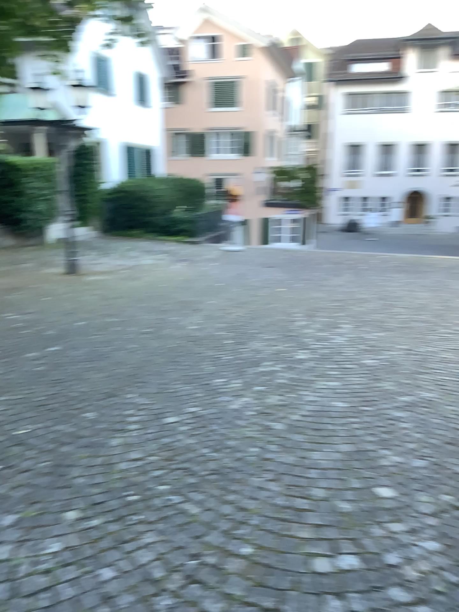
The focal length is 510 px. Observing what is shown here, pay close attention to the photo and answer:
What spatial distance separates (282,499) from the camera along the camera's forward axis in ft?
7.91

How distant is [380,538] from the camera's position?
7.04 feet

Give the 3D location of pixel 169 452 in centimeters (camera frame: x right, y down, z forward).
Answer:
(-33, 86, 288)

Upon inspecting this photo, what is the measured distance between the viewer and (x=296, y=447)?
117 inches

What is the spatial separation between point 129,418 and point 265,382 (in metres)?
1.24

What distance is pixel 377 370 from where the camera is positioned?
4.53 metres

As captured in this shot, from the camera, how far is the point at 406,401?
3.79 meters

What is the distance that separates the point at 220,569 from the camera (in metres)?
1.93

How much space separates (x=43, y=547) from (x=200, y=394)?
6.21 ft

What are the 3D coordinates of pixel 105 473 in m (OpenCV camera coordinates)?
(-0.63, 0.90, 2.63)

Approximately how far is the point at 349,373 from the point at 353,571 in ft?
8.56

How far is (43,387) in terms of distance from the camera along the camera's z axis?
12.8 ft

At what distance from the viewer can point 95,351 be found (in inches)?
192

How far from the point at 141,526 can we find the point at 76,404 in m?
1.58

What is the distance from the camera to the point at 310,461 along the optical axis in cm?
281

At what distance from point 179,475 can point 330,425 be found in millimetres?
1145

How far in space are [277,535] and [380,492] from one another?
2.14ft

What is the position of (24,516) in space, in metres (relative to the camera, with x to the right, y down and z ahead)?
(-0.90, 0.96, 2.26)
